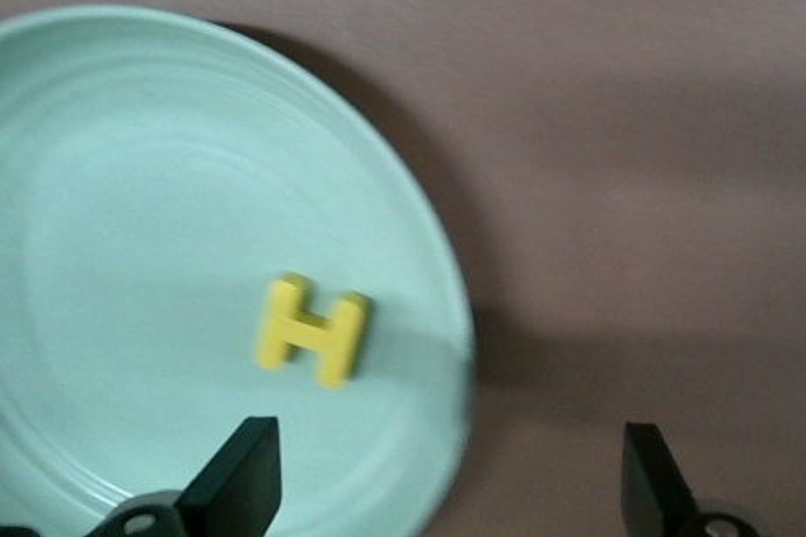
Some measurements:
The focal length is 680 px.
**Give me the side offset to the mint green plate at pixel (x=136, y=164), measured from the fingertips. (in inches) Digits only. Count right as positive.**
-4.1

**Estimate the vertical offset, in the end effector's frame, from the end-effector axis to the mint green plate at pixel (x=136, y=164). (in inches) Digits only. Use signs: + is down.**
-2.8

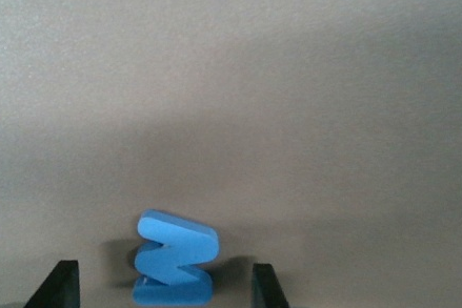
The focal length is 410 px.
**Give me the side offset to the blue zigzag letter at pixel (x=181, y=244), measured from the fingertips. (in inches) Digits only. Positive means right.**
0.3

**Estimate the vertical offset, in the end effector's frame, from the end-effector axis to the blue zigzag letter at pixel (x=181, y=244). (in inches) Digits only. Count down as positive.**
-0.9

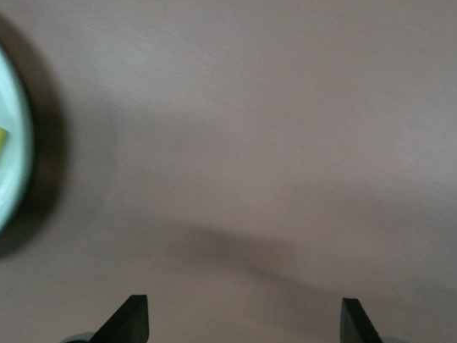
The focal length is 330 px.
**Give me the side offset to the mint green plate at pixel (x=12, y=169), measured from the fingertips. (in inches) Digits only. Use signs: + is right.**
-6.0

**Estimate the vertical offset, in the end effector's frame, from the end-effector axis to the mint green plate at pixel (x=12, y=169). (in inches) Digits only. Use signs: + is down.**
-2.8

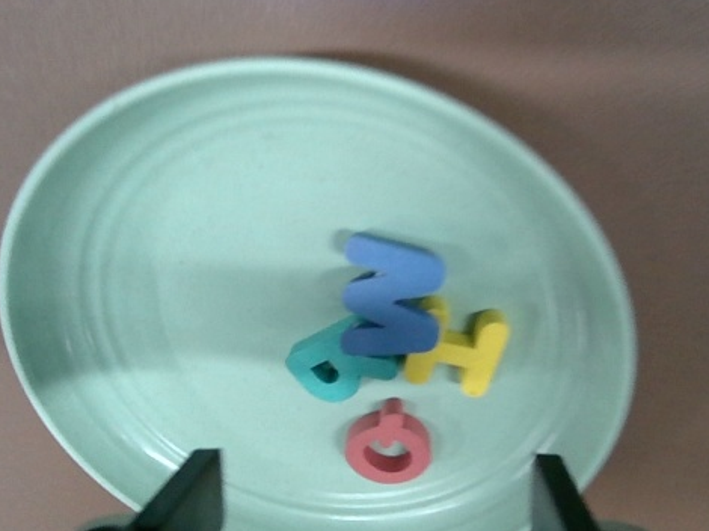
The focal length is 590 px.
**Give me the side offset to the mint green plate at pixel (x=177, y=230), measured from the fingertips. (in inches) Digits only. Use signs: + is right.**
-2.6

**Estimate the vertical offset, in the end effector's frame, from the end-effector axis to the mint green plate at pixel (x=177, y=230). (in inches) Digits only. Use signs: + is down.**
-2.8

